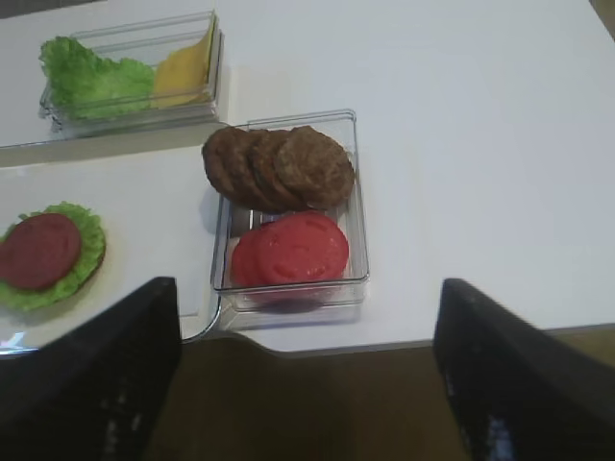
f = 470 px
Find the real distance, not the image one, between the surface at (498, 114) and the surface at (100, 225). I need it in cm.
43.4
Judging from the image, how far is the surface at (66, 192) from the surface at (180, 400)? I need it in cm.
83.1
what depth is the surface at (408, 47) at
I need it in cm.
59.1
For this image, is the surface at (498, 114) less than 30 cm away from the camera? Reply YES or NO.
NO.
